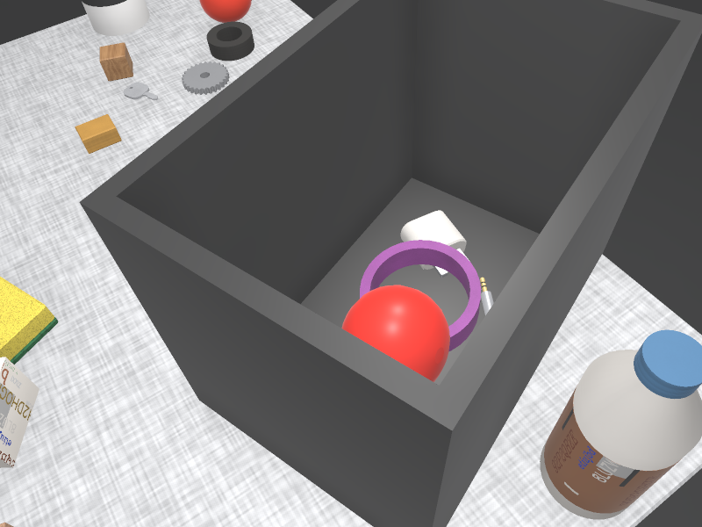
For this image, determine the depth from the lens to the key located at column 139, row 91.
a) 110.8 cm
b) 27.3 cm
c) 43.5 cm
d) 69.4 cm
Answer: d
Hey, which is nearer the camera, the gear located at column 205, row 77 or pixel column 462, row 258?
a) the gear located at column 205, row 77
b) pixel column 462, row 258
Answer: b
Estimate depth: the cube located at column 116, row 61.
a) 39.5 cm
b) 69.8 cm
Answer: b
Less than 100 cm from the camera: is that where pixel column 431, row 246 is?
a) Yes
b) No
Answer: a
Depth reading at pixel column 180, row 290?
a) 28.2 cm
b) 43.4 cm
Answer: a
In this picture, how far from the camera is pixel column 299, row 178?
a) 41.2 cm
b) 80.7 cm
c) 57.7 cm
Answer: a
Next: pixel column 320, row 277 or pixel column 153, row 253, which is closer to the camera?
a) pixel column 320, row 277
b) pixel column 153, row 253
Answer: b
